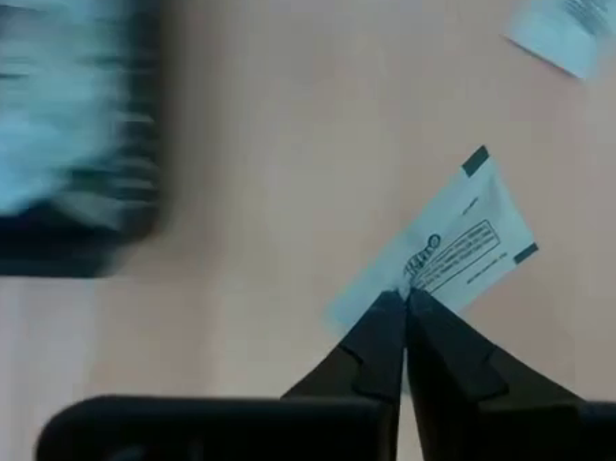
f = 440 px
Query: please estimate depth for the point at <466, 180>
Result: About 16 centimetres from the camera.
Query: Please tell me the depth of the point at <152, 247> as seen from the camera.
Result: 19 centimetres from the camera.
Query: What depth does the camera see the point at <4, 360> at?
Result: The point at <4, 360> sits about 20 centimetres away.
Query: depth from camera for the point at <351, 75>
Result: About 17 centimetres.
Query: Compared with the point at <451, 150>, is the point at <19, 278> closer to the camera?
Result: No
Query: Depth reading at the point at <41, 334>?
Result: It's about 19 centimetres away.
